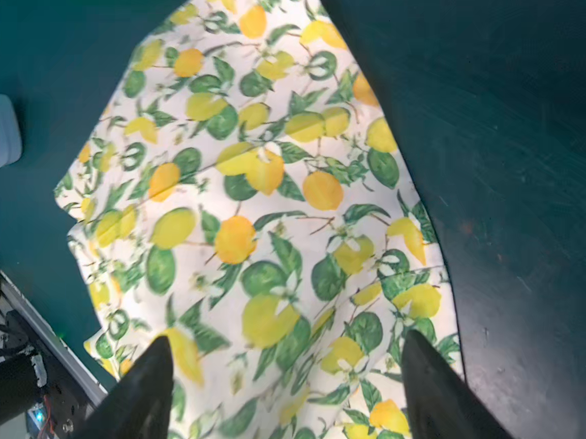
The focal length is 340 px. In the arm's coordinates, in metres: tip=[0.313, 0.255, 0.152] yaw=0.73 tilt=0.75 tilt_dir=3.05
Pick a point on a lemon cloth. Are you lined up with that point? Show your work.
Lemon cloth: pixel (252, 239)
Going straight down, the gripper lands at: (386, 280)
Error right in the image ≈ -0.054 m
Error up in the image ≈ 0.023 m
Image right, in the arm's axes = (cos(yaw), sin(yaw)) = (cos(0.73), sin(0.73)) = (0.745, 0.667)
Image up, in the arm's axes = (-sin(yaw), cos(yaw)) = (-0.667, 0.745)
Move = error right · image right + error up · image up = -0.054 · (0.745, 0.667) + 0.023 · (-0.667, 0.745) = (-0.056, -0.019) m
New position = tip + move = (0.313, 0.255) + (-0.056, -0.019) = (0.257, 0.236) m
Length of the move = √((-0.056)² + (-0.019)²) = 0.059 m
Lined up (within 0.02 m)? 0.059 ≥ 0.02, so no
